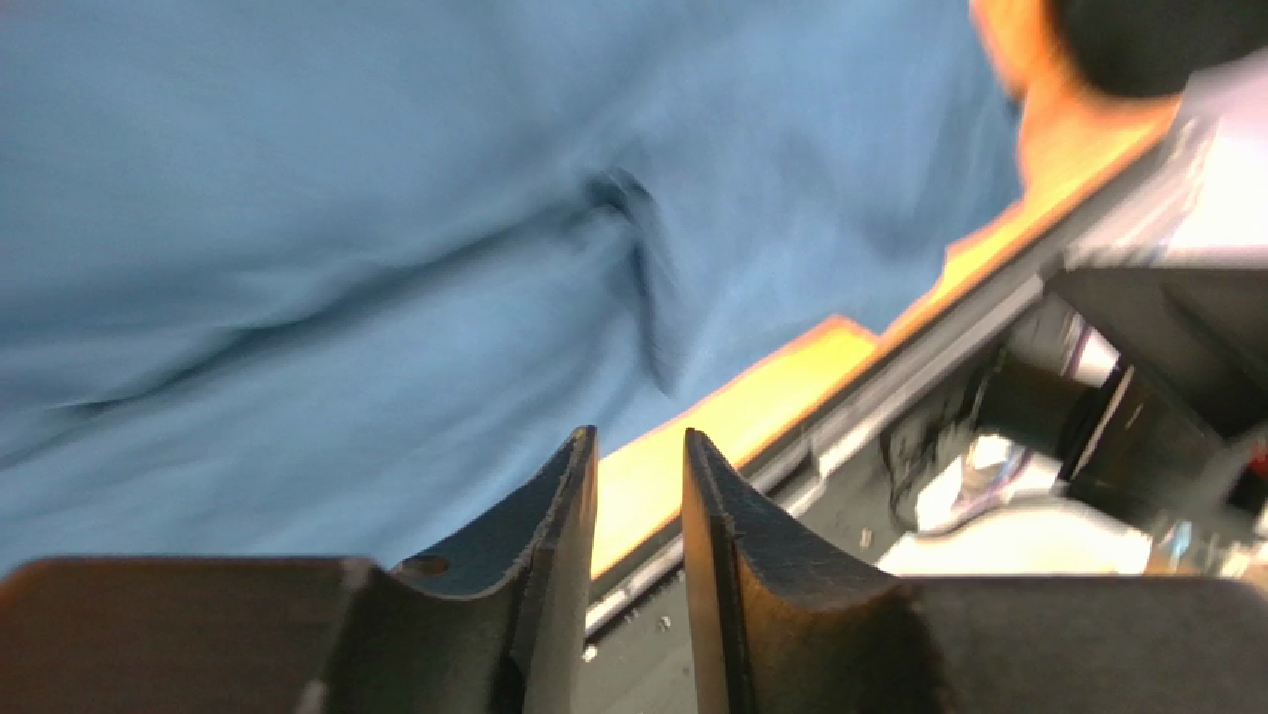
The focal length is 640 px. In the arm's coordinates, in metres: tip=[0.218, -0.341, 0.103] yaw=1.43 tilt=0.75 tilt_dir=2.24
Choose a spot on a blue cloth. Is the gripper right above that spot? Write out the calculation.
Blue cloth: at (411, 234)
Going straight down, the gripper lands at: (498, 336)
Offset right in the image ~ -0.025 m
Offset up in the image ~ 0.037 m
Image right, in the arm's axes = (cos(yaw), sin(yaw)) = (cos(1.43), sin(1.43)) = (0.140, 0.990)
Image up, in the arm's axes = (-sin(yaw), cos(yaw)) = (-0.990, 0.140)
Move = offset right * image right + offset up * image up = -0.025 * (0.140, 0.990) + 0.037 * (-0.990, 0.140) = (-0.040, -0.020) m
Target = tip + move = (0.218, -0.341) + (-0.040, -0.020) = (0.178, -0.361) m
Distance to move = sqrt((-0.040)**2 + (-0.020)**2) = 0.045 m
Lined up (within 0.02 m)? 0.045 >= 0.02, so no
